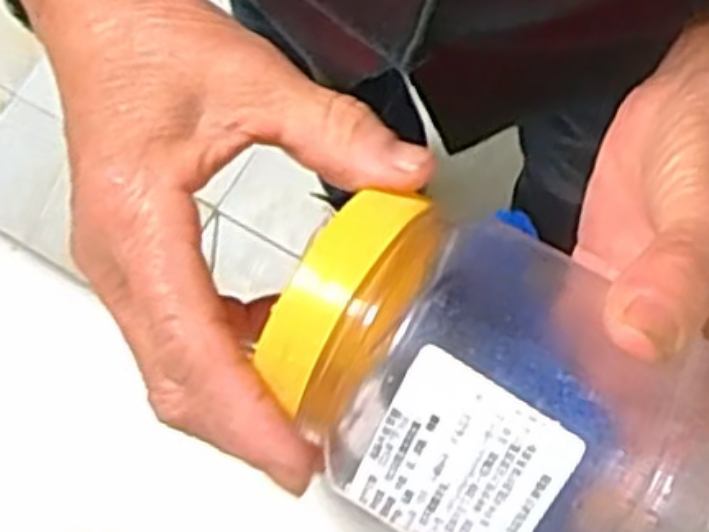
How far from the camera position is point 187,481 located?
36.3cm

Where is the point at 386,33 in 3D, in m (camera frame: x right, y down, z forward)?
(0.010, -0.074, 0.321)

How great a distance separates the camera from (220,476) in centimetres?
36.3

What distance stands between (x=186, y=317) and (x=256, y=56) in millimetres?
67

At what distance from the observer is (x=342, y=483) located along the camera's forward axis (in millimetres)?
243

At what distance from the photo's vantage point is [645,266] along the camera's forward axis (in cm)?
23.4

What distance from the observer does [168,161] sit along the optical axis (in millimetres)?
243

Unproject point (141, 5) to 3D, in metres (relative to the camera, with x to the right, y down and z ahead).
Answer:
(-0.054, -0.066, 0.261)

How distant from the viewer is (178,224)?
239 millimetres

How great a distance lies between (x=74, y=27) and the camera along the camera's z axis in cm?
26.5

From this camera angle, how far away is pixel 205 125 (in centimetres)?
25.2

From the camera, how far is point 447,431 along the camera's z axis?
0.728ft

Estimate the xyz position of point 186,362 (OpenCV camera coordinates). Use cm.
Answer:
(-3.7, 2.1, 23.2)
